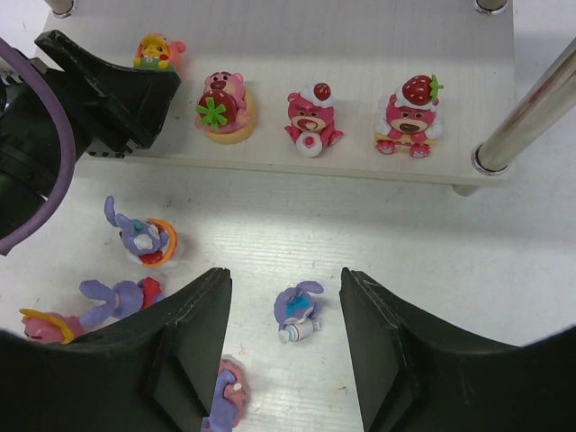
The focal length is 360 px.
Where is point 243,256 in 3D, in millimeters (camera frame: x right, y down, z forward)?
(-44, 43, 368)

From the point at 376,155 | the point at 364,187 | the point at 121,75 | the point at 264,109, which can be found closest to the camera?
the point at 121,75

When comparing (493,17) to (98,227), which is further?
(98,227)

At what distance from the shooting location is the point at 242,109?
11.97 inches

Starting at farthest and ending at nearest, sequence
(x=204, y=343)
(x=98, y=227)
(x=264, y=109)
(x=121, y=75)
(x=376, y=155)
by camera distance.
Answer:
(x=98, y=227) > (x=264, y=109) > (x=376, y=155) > (x=121, y=75) > (x=204, y=343)

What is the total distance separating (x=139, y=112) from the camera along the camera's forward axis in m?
0.29

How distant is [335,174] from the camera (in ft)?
1.05

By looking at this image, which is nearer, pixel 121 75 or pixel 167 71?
pixel 121 75

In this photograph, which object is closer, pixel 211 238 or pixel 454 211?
pixel 454 211

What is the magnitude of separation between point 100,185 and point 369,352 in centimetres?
40.5

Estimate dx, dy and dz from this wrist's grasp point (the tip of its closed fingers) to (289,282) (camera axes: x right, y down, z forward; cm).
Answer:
(0.6, 4.9, 20.6)

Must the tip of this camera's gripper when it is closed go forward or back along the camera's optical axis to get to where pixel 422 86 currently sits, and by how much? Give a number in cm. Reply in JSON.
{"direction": "forward", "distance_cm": 9.1}

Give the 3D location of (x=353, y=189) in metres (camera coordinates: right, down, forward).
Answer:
(0.070, -0.026, 0.369)

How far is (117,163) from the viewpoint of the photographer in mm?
420

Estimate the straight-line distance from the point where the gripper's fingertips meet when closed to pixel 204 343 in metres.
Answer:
0.05

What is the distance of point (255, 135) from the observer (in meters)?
0.33

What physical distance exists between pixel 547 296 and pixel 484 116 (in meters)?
0.17

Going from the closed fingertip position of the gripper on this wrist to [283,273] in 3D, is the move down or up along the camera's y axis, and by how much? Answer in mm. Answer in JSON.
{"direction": "down", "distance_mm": 40}

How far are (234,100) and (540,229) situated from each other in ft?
1.01

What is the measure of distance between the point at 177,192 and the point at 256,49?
174 millimetres

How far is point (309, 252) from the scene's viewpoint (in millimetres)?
359

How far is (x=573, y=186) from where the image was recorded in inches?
13.28

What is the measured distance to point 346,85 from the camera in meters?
0.33

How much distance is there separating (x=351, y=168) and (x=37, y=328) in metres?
0.32

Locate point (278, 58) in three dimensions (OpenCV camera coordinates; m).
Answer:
(-0.007, -0.154, 0.347)

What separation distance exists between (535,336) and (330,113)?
10.47 inches

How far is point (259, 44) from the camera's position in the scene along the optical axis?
35.4cm
